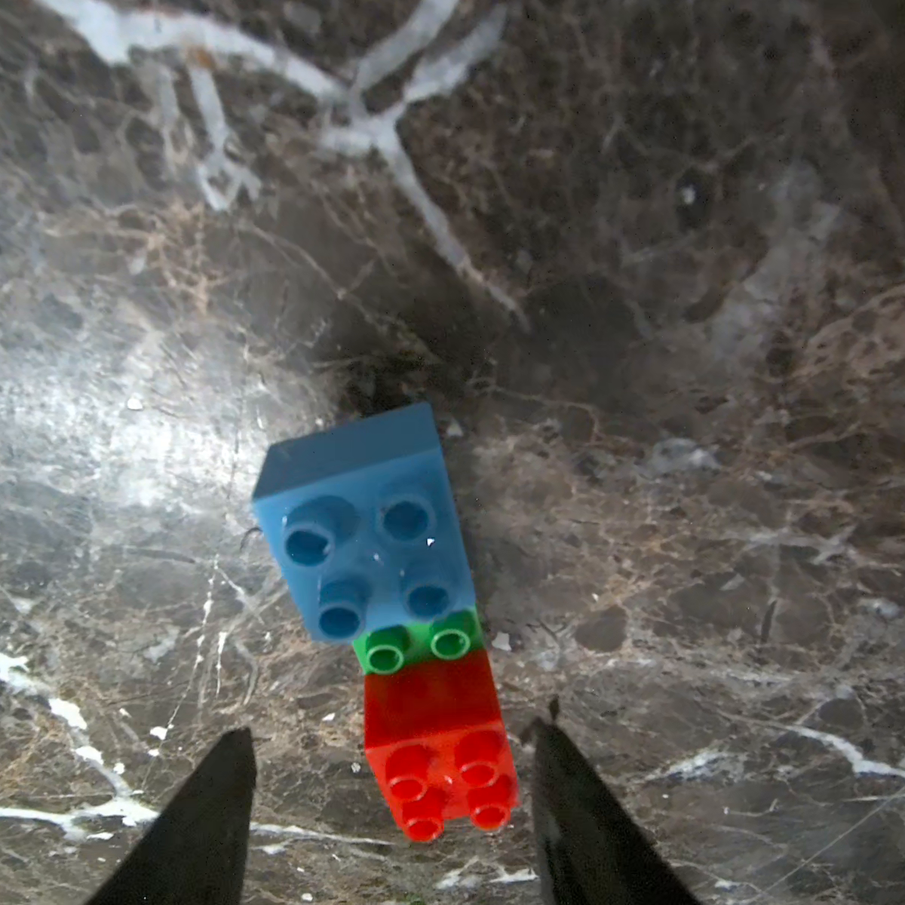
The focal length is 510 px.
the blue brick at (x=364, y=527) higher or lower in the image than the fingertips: higher
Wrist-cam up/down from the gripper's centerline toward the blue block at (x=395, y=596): up
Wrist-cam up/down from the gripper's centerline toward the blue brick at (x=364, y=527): up
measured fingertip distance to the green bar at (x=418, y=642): 1.2 in
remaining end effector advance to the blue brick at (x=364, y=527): 0.3 in
